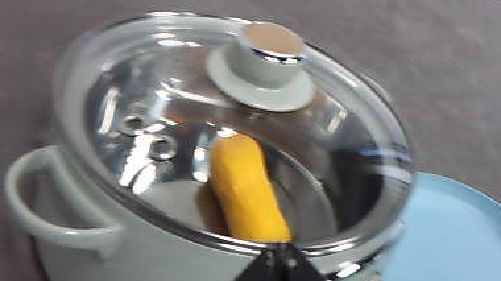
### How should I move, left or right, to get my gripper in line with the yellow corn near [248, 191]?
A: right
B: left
B

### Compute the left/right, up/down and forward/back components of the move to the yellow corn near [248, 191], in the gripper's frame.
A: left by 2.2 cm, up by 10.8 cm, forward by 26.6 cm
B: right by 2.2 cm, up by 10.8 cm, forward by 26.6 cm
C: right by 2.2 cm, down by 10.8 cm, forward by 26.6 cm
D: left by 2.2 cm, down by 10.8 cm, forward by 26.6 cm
D

